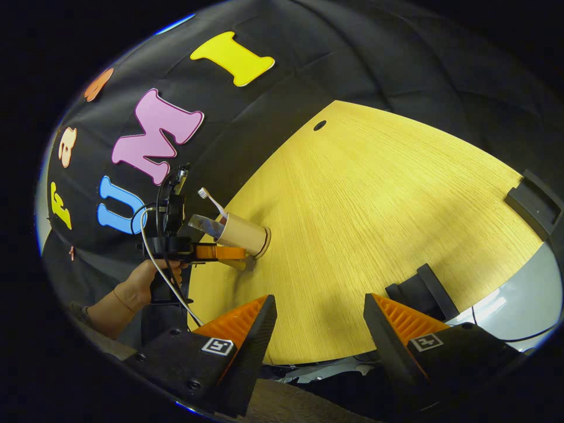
**Quick sanity check: the cup at (241,234) more than 21 cm out from the camera?**
Yes

**What's the depth of the round coaster at (267,242) in this frame, in cm? Tell me briefly.**
I'd say 41.8 cm.

**which one is more distant the wooden table at (390,206) or the point at (351,229)
Tell me briefly.**
The point at (351,229) sits farther back.

**Would the point at (406,145) be farther from the viewpoint than the point at (328,137)?**
No

**what depth is the point at (170,127) at
Use cm. Tell me briefly.**
The camera is 54.3 cm from the point at (170,127).

